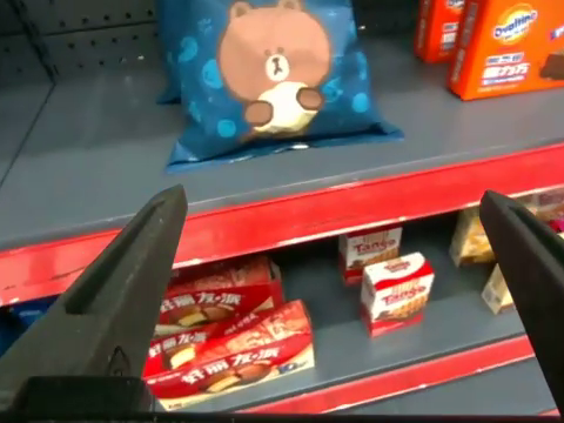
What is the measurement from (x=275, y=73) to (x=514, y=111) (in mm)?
245

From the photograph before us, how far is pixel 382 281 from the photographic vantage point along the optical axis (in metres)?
0.560

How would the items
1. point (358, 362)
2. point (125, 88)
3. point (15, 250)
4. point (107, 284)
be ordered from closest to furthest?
point (107, 284) < point (15, 250) < point (125, 88) < point (358, 362)

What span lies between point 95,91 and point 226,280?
1.023 ft

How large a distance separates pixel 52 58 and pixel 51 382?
20.25 inches

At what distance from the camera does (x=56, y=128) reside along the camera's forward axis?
405 millimetres

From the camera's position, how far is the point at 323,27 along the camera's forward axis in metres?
0.292

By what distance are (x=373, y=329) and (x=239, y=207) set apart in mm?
413

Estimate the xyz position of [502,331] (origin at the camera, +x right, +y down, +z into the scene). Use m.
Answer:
(0.372, 0.203, 0.621)

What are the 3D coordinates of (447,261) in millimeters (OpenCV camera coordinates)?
(313, 94, 706)

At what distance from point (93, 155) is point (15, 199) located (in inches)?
2.78

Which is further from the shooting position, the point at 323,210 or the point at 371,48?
the point at 371,48

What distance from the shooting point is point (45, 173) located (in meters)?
0.352

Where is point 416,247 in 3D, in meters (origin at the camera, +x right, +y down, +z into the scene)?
(0.261, 0.069, 0.726)

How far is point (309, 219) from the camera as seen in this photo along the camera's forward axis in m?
0.322

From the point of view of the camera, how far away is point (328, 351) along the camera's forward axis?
0.623m

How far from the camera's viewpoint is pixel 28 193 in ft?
1.093

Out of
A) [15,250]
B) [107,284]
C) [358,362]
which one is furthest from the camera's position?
[358,362]

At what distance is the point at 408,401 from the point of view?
642 mm

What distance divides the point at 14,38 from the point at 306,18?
362 millimetres

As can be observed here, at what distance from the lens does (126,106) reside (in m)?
0.429

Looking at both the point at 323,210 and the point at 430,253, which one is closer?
the point at 323,210

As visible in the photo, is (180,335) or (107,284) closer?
(107,284)
